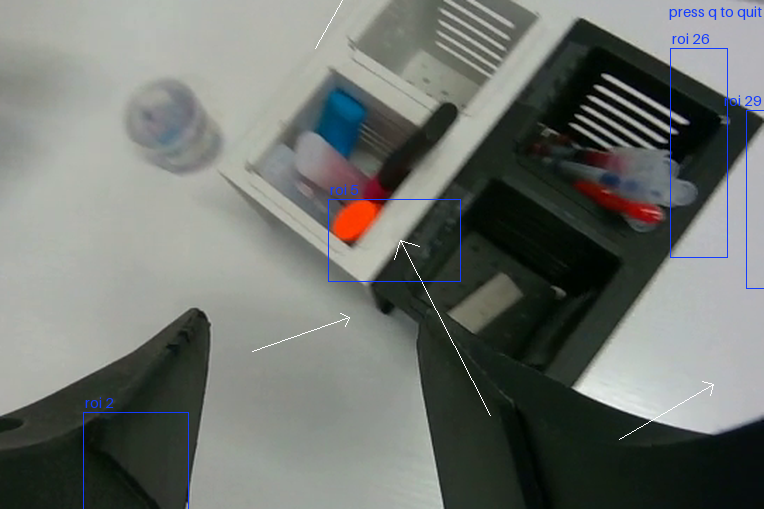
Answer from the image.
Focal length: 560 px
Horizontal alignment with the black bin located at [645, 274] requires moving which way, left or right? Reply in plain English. right
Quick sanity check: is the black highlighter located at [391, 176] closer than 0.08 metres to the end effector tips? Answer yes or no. no
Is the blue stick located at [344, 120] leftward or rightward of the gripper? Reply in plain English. That's right.
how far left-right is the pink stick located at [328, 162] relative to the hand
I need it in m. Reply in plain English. Should be 0.008 metres to the right.
